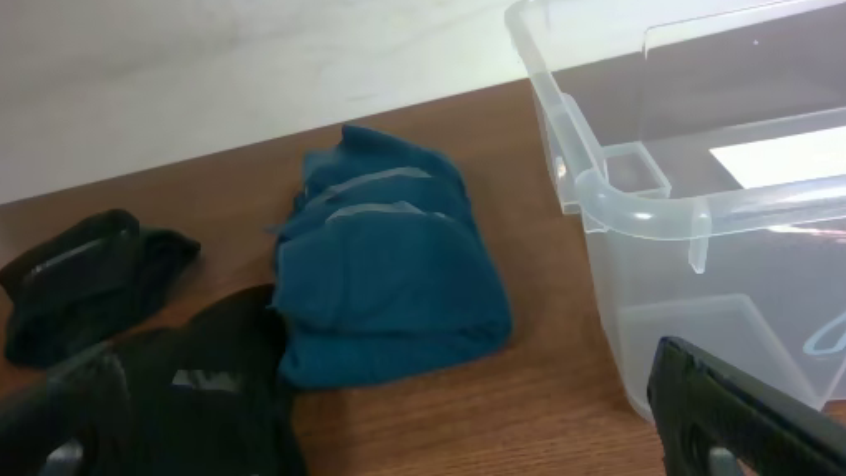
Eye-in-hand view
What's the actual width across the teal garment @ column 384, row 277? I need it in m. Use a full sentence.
Measured across, the teal garment @ column 384, row 277 comes to 0.120 m.

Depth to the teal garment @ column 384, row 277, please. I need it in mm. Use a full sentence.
The range from the camera to the teal garment @ column 384, row 277 is 277 mm.

